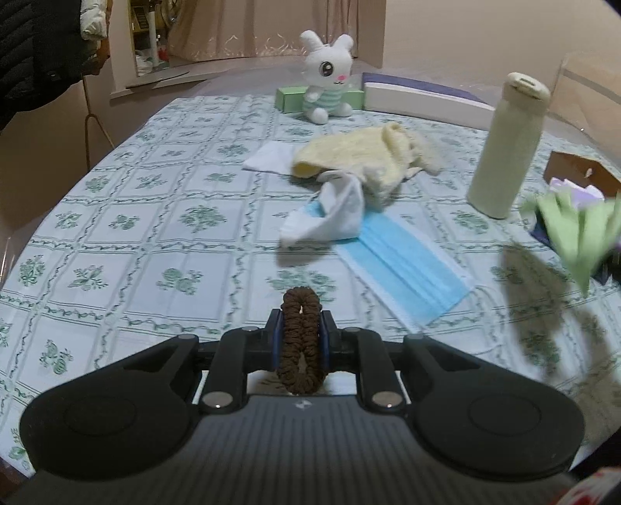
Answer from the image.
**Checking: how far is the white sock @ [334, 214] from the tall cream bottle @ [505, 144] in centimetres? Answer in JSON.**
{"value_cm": 22.6}

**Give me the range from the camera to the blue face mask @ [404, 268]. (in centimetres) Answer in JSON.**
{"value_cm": 23.8}

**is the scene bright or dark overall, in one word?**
bright

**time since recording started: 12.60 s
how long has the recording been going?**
12.60 s

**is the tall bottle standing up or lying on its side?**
standing upright

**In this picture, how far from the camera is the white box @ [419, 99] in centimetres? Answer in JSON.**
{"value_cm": 56.1}

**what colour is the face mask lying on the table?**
light blue

